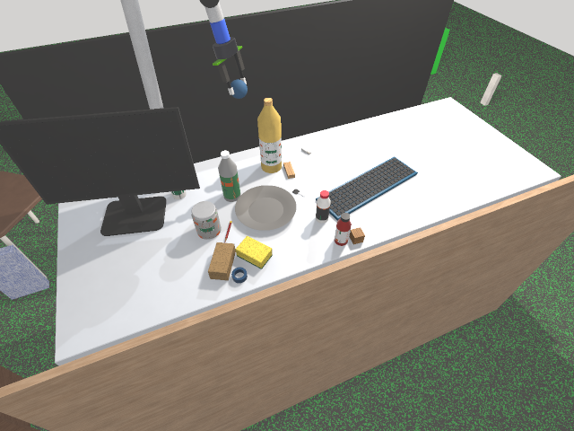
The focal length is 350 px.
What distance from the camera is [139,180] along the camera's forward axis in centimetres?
116.8

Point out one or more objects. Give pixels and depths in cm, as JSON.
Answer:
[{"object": "keyboard", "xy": [369, 187], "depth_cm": 136.6}, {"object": "bottle", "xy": [270, 137], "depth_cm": 131.5}, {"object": "plate", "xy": [265, 207], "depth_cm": 131.3}, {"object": "ball", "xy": [239, 89], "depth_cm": 114.3}]

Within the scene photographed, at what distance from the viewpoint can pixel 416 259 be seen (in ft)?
3.29

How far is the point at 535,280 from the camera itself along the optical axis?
2125 millimetres

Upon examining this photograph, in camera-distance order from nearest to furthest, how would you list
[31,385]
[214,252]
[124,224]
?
[31,385] → [214,252] → [124,224]

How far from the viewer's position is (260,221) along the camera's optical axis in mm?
1269

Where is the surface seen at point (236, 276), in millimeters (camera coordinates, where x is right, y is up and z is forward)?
(-164, -196, 1121)

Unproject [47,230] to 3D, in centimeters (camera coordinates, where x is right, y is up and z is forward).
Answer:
(-166.2, -10.3, 240.8)

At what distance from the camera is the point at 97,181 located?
114.6cm

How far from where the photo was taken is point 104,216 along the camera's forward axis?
4.199 ft

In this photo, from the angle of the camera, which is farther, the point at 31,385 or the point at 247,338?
the point at 247,338

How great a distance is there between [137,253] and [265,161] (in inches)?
23.38

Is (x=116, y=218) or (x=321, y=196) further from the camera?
(x=116, y=218)

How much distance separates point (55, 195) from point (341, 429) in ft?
5.07

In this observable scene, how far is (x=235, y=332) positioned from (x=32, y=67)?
1142 mm

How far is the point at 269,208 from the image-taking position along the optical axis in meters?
1.31

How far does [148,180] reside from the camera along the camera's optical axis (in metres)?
1.17

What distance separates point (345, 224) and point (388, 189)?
0.35 m
